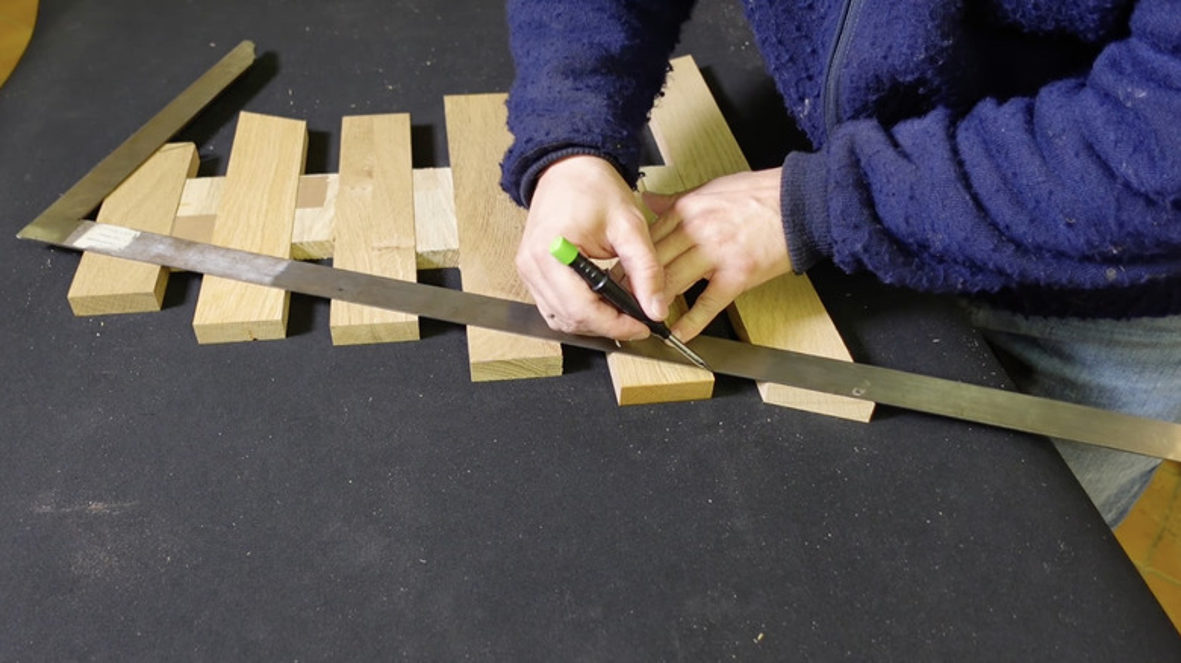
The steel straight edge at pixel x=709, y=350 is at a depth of 85.4 cm.
